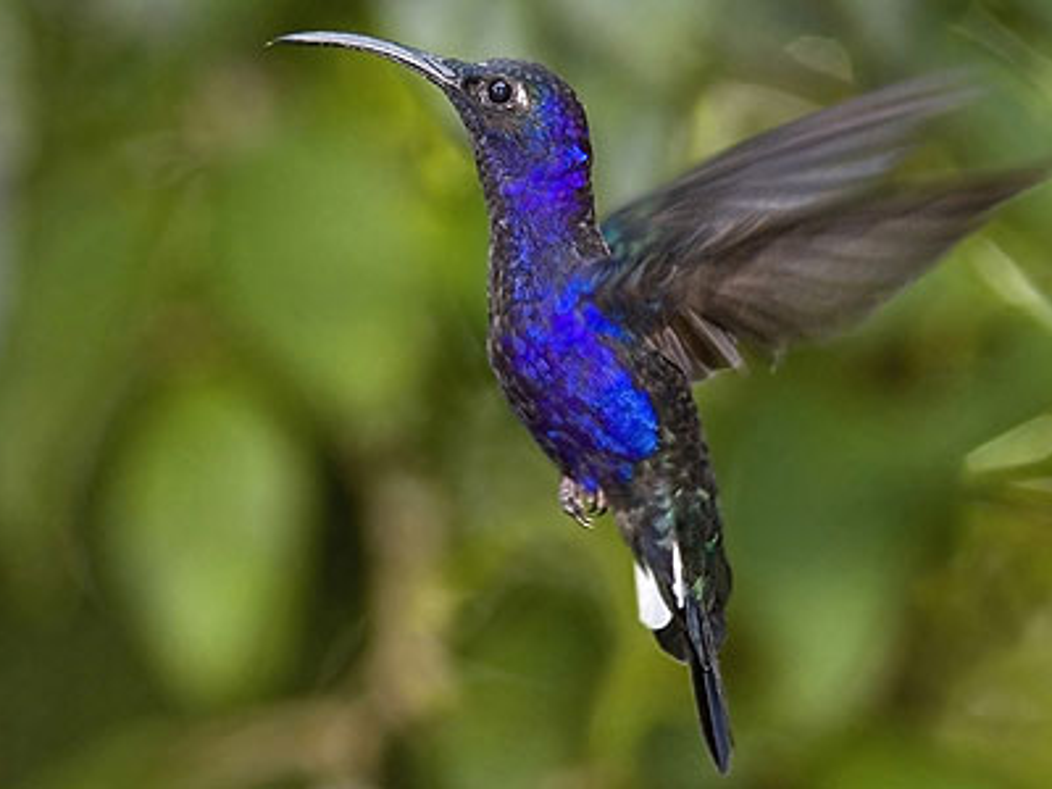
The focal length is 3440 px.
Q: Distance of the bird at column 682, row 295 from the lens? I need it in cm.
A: 50.5 cm
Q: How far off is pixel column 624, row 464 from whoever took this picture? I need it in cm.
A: 52.9 cm
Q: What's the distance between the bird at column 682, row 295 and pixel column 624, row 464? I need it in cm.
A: 3.6 cm
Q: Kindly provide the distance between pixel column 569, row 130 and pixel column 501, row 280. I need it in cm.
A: 2.9 cm
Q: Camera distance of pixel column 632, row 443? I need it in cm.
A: 52.3 cm
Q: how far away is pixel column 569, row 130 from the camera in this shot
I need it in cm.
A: 49.6 cm
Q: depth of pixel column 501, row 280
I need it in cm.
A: 47.9 cm
